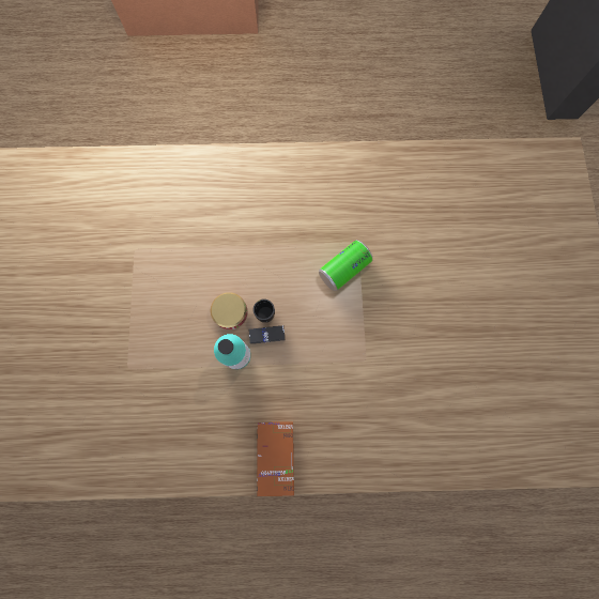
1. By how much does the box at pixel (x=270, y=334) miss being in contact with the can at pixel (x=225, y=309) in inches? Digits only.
1
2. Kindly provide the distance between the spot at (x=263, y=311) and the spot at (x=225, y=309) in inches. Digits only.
4
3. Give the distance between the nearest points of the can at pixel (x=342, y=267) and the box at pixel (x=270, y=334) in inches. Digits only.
6
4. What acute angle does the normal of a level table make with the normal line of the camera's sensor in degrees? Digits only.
14
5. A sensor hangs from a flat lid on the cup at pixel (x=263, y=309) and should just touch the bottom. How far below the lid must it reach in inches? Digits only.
2
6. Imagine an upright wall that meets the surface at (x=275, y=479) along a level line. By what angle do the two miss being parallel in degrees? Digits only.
90
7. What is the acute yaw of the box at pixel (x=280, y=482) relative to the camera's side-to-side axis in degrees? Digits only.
89
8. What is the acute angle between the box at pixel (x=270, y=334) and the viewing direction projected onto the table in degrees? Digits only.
83
